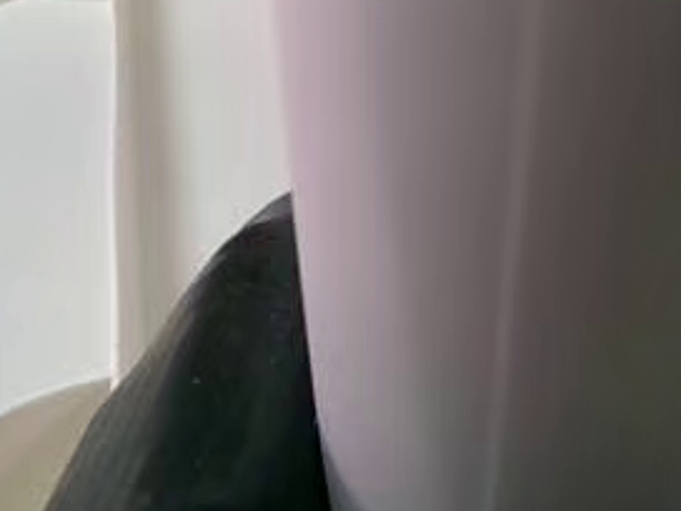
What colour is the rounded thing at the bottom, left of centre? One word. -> Black
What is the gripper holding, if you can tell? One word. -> Unclear
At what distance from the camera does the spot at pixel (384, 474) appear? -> 0.060 m.
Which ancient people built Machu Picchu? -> The Inca
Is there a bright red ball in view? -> No, there isn't
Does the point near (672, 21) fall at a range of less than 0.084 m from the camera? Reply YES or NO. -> YES.
